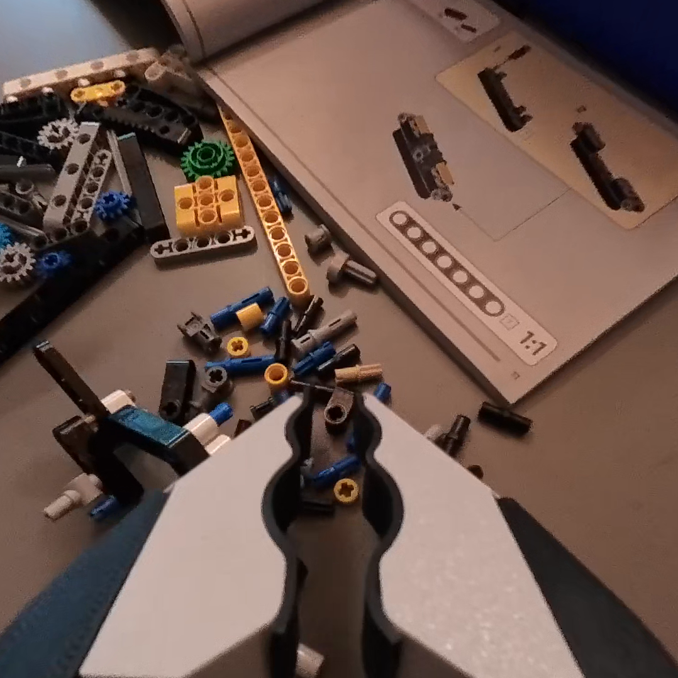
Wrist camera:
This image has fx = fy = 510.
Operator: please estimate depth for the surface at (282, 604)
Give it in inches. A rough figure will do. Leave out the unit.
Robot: 3
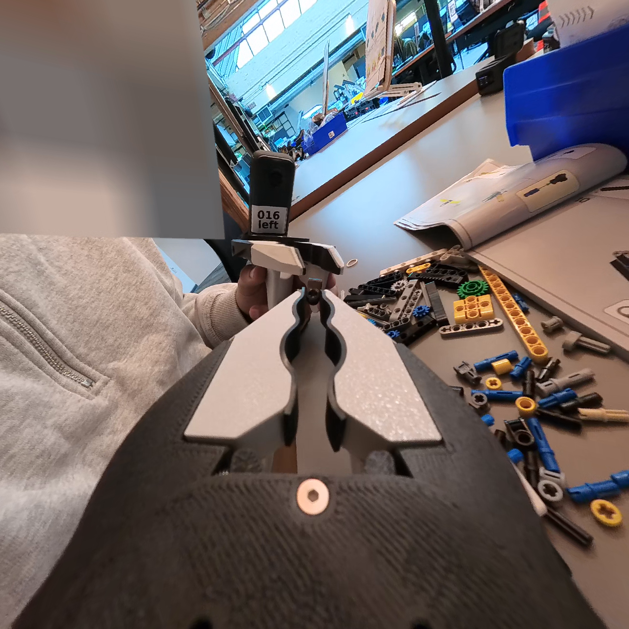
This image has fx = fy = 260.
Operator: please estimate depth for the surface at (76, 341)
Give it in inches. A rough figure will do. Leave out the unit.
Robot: 8
